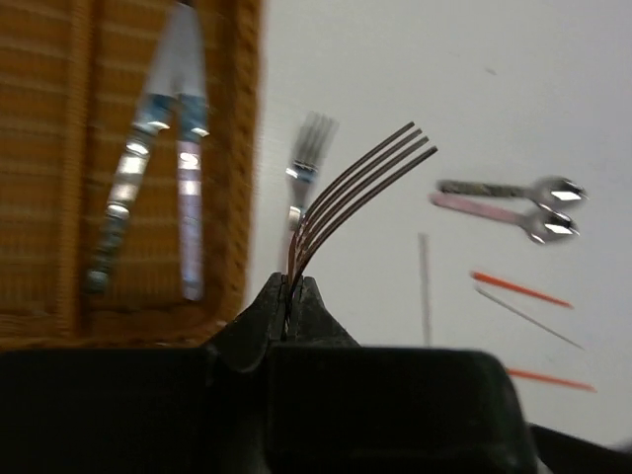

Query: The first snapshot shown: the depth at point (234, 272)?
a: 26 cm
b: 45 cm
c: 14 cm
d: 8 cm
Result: a
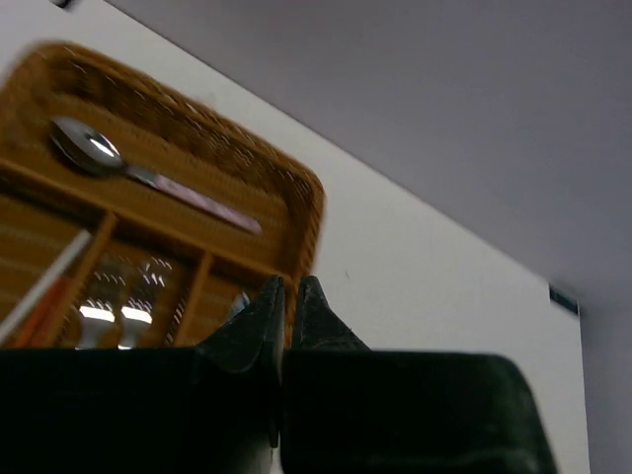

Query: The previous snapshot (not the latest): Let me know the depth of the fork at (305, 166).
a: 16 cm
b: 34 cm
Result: b
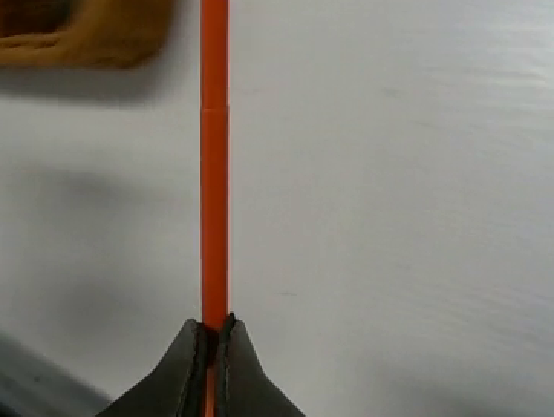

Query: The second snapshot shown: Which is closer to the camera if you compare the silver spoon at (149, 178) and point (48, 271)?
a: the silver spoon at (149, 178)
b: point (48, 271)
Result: b
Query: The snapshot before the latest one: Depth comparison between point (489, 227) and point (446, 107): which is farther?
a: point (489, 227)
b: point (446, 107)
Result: a
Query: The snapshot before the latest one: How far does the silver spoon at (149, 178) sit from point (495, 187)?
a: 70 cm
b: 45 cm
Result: b
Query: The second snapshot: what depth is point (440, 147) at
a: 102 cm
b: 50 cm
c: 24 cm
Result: b
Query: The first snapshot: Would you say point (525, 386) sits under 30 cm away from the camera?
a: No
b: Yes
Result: a
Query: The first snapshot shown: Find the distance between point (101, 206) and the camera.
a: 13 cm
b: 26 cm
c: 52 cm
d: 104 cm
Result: b
